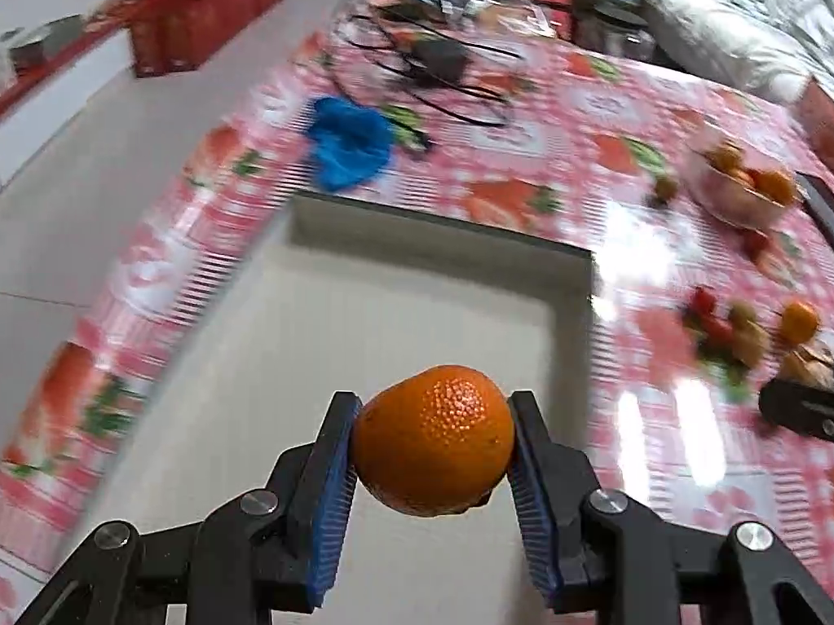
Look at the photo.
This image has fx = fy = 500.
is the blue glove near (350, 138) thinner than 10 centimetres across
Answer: yes
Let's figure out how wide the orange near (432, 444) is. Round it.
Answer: 3 centimetres
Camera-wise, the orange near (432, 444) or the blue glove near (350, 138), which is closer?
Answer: the orange
